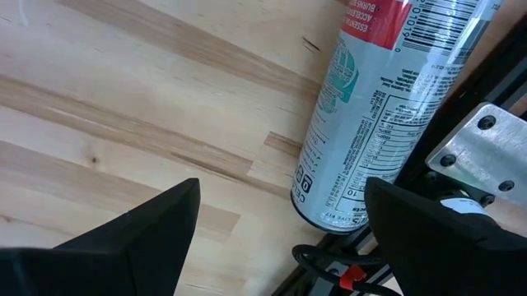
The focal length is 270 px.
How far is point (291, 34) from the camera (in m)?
0.16
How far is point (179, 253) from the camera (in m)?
0.09
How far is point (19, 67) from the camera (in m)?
0.17
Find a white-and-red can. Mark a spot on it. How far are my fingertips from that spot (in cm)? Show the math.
Where the fingertips would meet: pixel (290, 196), depth ≈ 10.9 cm
White-and-red can: pixel (371, 107), depth ≈ 12.2 cm
Ahead = object depth - fingertip depth = 12.2 - 10.9 = 1.3 cm
Right of the fingertips ≈ 3.8 cm
Down from the fingertips ≈ -3.8 cm
Straight-line distance = √(ahead² + right² + down²) = √(1.3² + 3.8² + (-3.8)²) = 5.5 cm
